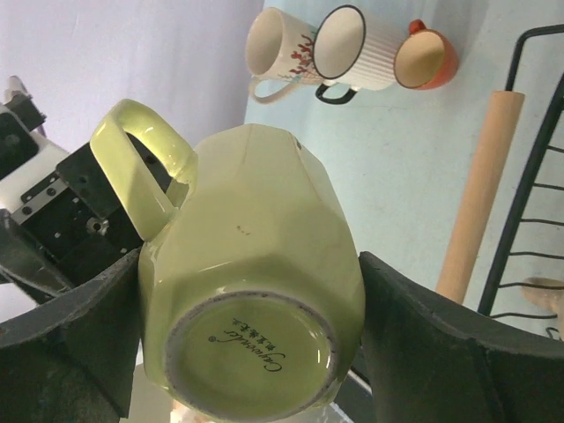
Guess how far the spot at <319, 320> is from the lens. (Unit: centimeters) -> Estimated at 9.7cm.
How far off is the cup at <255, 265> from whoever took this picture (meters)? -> Depth: 0.093m.
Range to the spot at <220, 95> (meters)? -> About 0.853m from the camera.
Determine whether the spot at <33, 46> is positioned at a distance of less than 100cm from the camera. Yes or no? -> Yes
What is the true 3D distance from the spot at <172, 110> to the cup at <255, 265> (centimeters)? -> Roughly 77.2cm.
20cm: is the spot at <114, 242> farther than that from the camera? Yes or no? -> Yes
